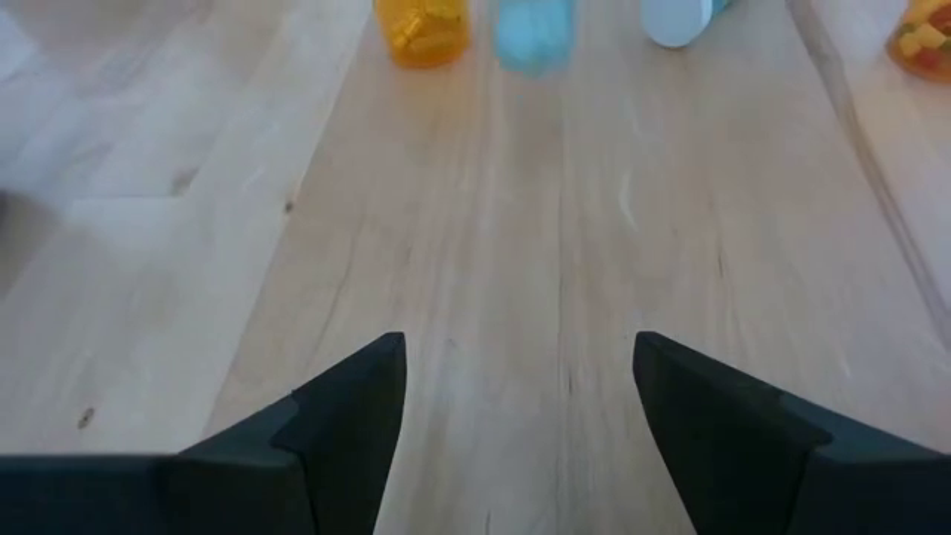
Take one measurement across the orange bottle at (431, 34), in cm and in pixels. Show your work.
Real size: about 3.5 cm
Opposite edges: (384, 34), (468, 34)
Size in pixels = 468 - 384 = 84 px
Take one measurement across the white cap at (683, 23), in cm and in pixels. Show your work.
Real size: about 2.4 cm
Opposite edges: (642, 23), (706, 23)
Size in pixels = 706 - 642 = 64 px
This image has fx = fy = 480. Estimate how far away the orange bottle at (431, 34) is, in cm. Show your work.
Depth = focal length * real size / size in pixels = 480 * 3.5 / 84 = 20.0 cm
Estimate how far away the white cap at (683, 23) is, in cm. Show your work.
Depth = focal length * real size / size in pixels = 480 * 2.4 / 64 = 18.0 cm
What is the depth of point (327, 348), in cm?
13.7
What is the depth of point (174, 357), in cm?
14.2
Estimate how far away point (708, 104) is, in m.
0.17
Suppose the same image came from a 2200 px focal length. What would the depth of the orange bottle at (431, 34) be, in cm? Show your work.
Depth = focal length * real size / size in pixels = 2200 * 3.5 / 84 = 91.7 cm
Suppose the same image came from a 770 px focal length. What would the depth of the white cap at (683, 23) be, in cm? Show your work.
Depth = focal length * real size / size in pixels = 770 * 2.4 / 64 = 28.9 cm
